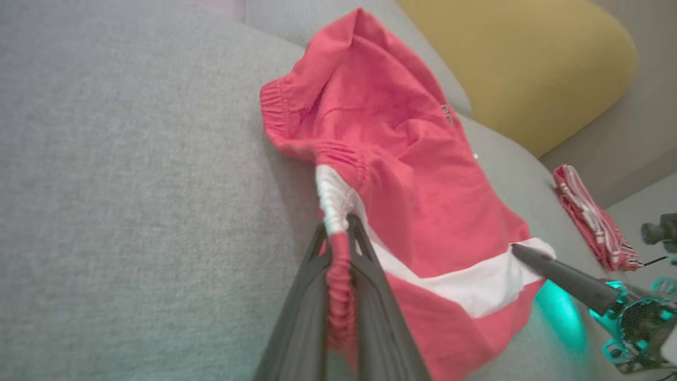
<question>Let me know the depth of the yellow pillow at x=529, y=63. I need it in inches.</question>
<answer>25</answer>
<question>What's the distance between point x=537, y=283 and the yellow pillow at x=529, y=63 (inches)?</question>
<answer>27</answer>
<question>Give the depth of point x=350, y=125 relative to the camera. I need it in inches.</question>
<answer>7</answer>
<question>How do point x=537, y=283 and point x=138, y=208 compare, which is closer to the camera?</question>
<answer>point x=138, y=208</answer>
<question>If I'm looking through this camera, how far away is point x=564, y=348 (inches)?</question>
<answer>9</answer>
<question>More than 4 inches between the camera and point x=153, y=185?</question>
<answer>yep</answer>
<question>Of the two, point x=184, y=297 and point x=575, y=200, which one is farther back?</question>
<answer>point x=575, y=200</answer>
